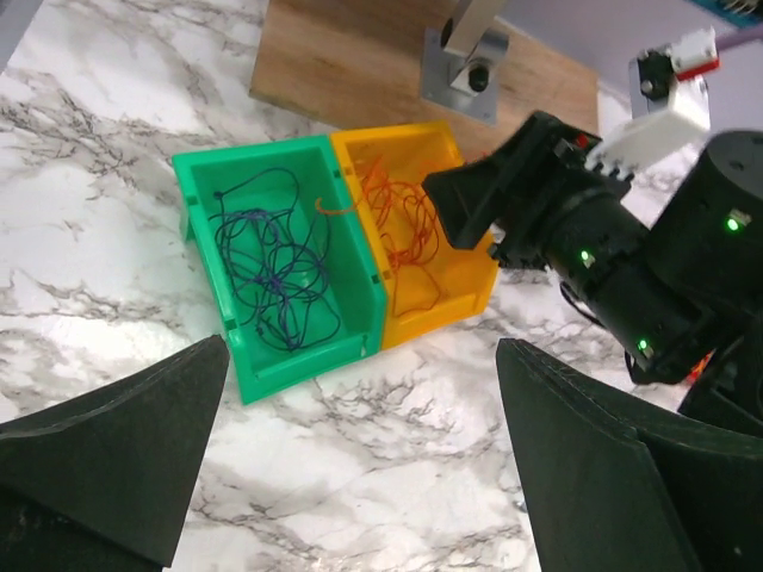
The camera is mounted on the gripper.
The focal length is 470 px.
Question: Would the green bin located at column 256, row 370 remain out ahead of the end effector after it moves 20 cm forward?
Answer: no

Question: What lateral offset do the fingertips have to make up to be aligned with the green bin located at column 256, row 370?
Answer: 8.8 cm left

